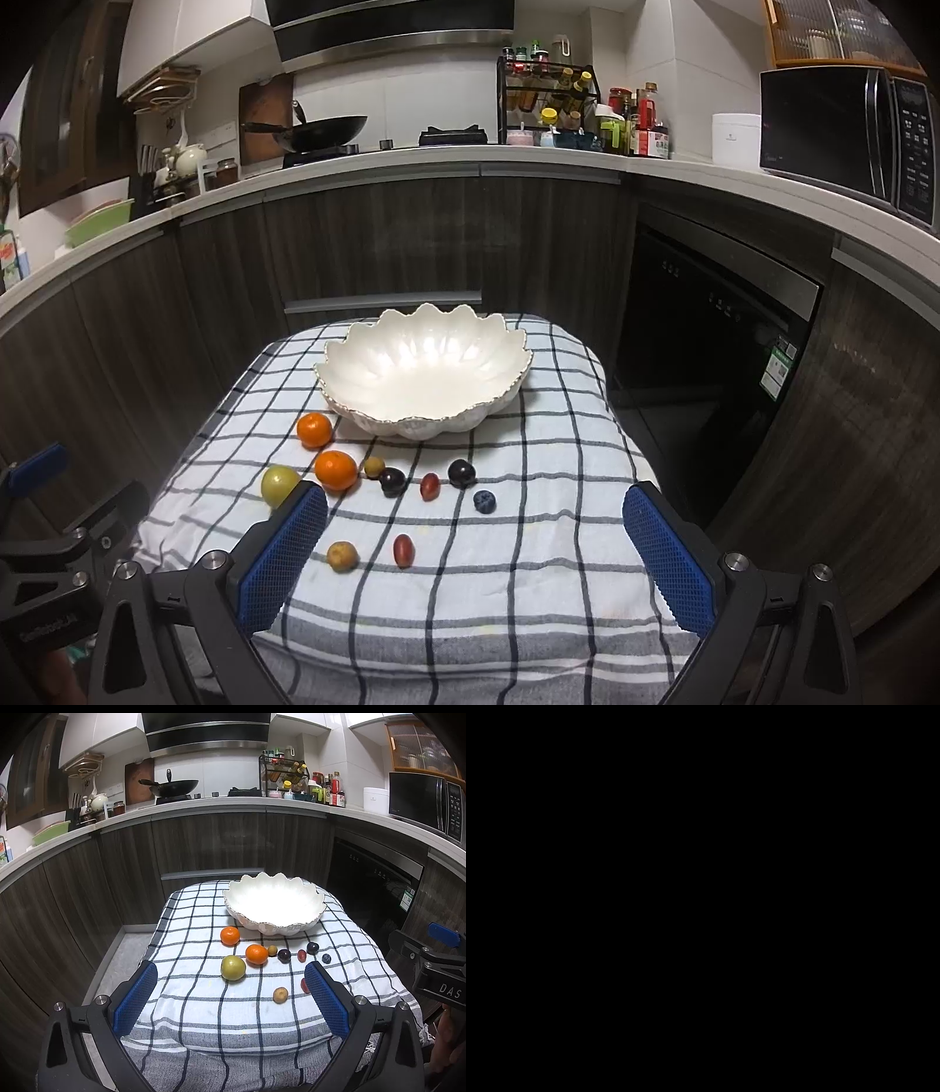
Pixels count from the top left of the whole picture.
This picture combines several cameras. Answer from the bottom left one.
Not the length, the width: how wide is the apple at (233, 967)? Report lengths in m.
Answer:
Approximately 0.045 m.
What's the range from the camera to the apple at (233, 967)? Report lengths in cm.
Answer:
That's 30.1 cm.
